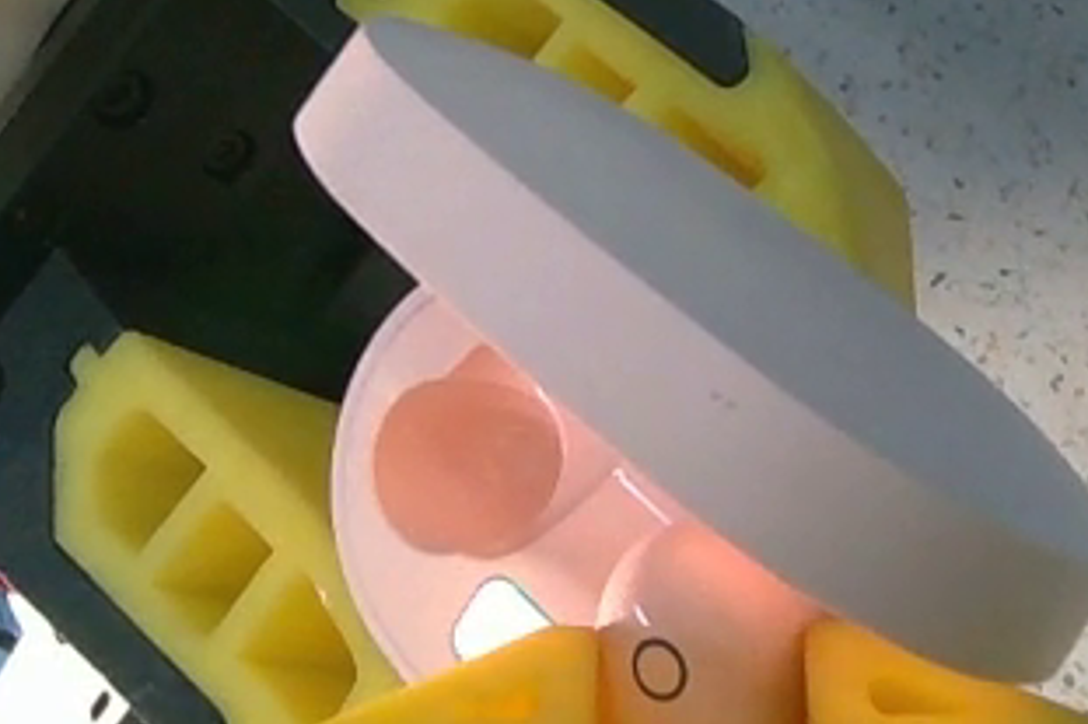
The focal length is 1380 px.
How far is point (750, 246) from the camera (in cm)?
7.8
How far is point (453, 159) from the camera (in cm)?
7.6
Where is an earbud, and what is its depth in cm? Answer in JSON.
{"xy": [697, 631], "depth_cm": 8.7}
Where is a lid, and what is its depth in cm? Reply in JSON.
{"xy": [697, 334], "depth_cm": 6.7}
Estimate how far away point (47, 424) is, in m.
0.13
